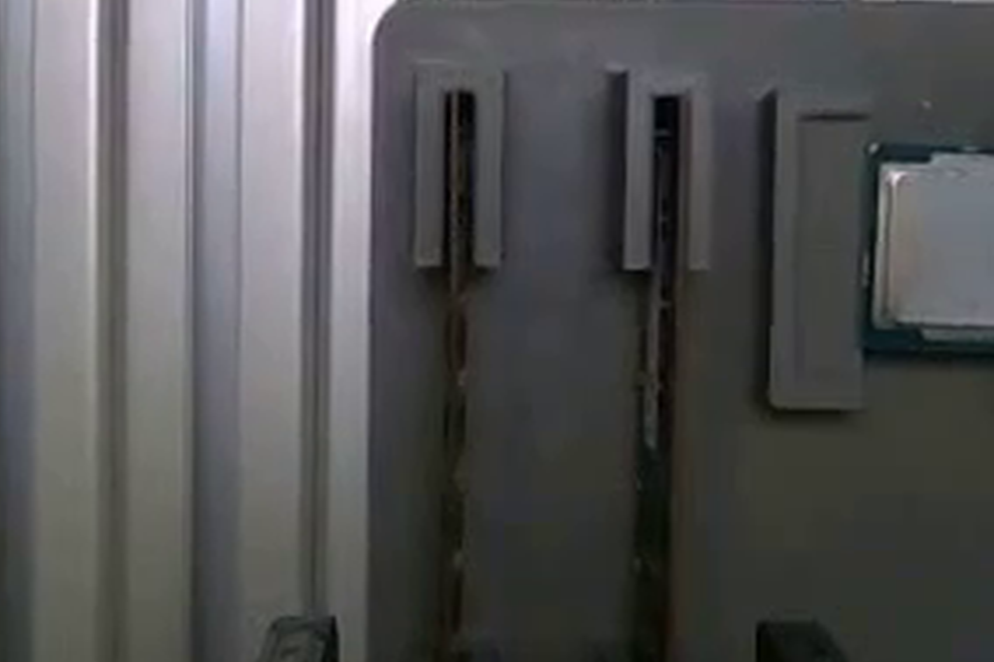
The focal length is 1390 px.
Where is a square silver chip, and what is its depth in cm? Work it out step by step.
Location: (964, 267)
Edges: (961, 345), (970, 152)
Size in pixels = √((970 − 961)² + (345 − 152)²) = 193 px
Actual size ≈ 3.4 cm
Distance from the camera = focal length × actual size ÷ size in pixels = 1390 × 3.4 ÷ 193 = 24.5 cm
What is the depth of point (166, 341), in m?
0.26
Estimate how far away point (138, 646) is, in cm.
26.6
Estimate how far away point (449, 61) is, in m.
0.25
